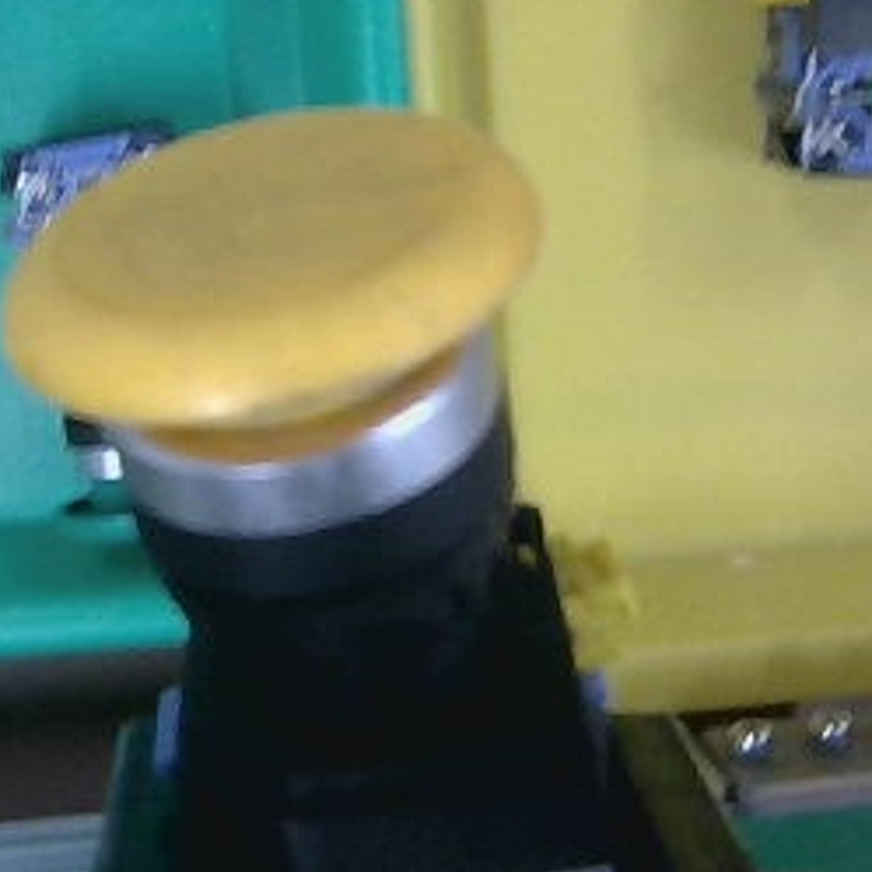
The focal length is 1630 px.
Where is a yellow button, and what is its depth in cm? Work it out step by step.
Location: (288, 260)
Endpoints: (3, 339), (533, 206)
Span in the image = √((533 - 3)² + (339 - 206)²) = 546 px
True span ≈ 4.0 cm
Distance from the camera = focal length · true span / span in the image = 1630 · 4.0 / 546 = 11.9 cm
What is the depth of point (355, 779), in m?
0.12
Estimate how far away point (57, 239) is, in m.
0.13
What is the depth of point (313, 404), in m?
0.11
